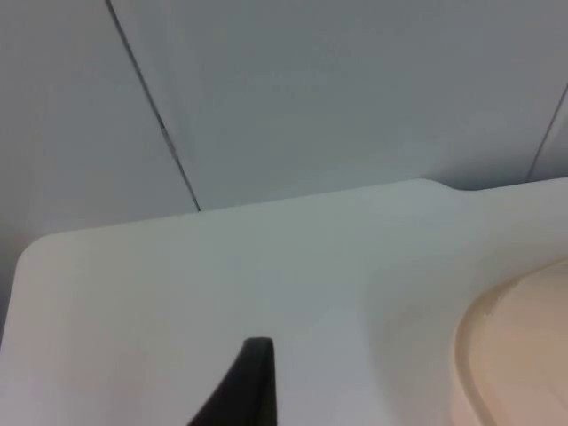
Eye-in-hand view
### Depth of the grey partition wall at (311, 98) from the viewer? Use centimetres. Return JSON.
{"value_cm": 51.2}

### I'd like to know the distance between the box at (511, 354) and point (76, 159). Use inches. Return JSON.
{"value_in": 17.0}

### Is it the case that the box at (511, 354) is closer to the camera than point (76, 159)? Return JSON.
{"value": true}

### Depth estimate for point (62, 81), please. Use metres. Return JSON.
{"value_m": 0.464}

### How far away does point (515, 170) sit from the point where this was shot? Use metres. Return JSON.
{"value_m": 0.653}

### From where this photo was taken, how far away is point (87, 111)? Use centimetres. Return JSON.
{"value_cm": 49.5}

